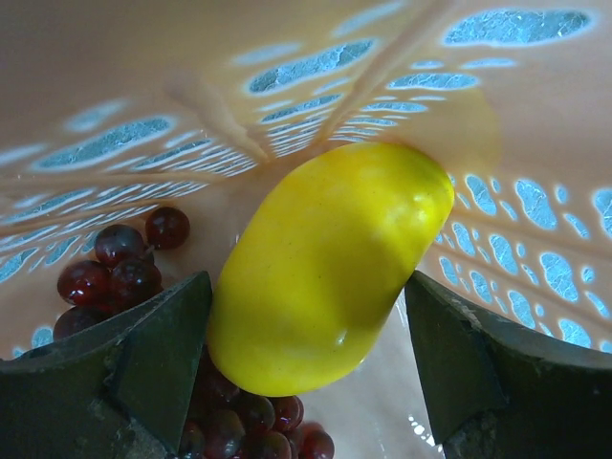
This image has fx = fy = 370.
The distance from the gripper fingertips to the yellow mango-shaped toy fruit is what?
A. 0.036 m
B. 0.078 m
C. 0.053 m
D. 0.024 m
Answer: A
